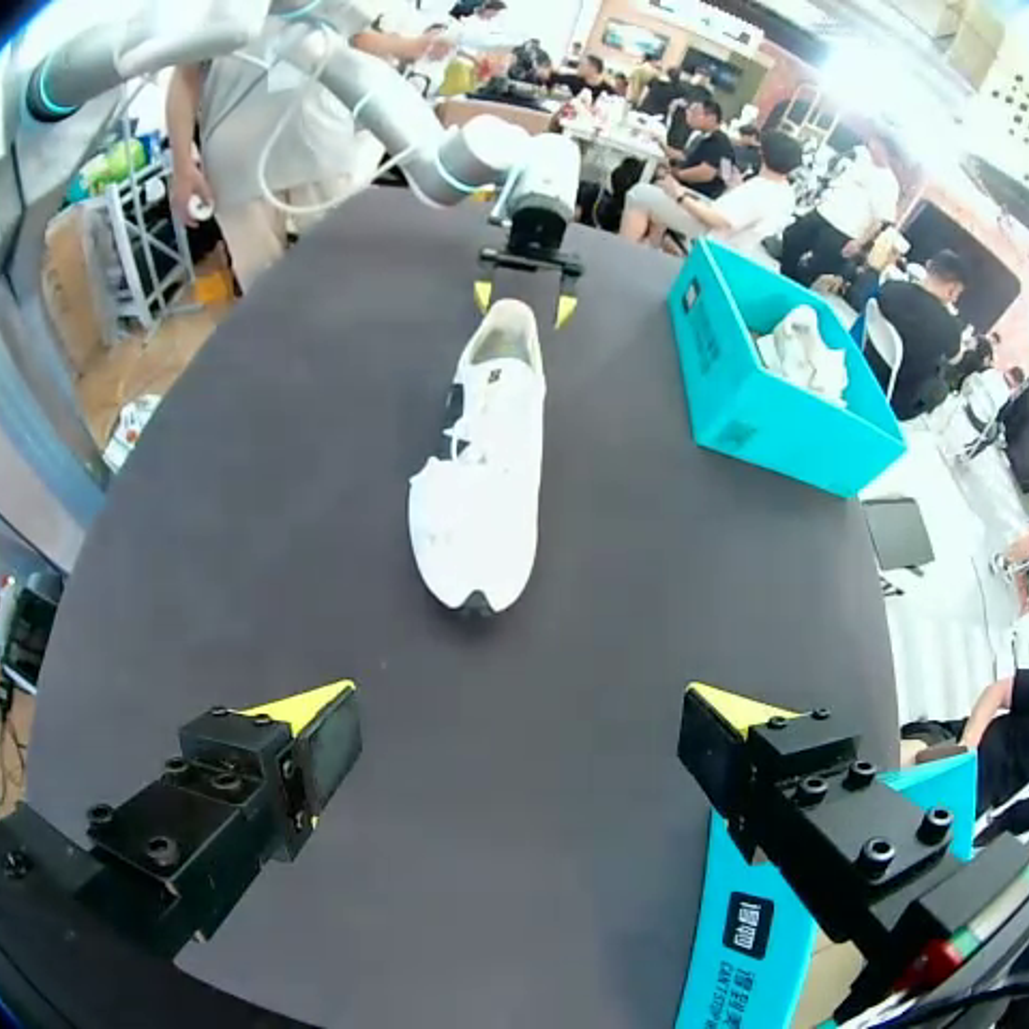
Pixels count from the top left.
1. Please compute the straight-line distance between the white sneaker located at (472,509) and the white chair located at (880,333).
Around 209.1 centimetres
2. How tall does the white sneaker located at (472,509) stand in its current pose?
Around 10.8 centimetres
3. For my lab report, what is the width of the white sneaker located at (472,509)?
Around 8.8 centimetres
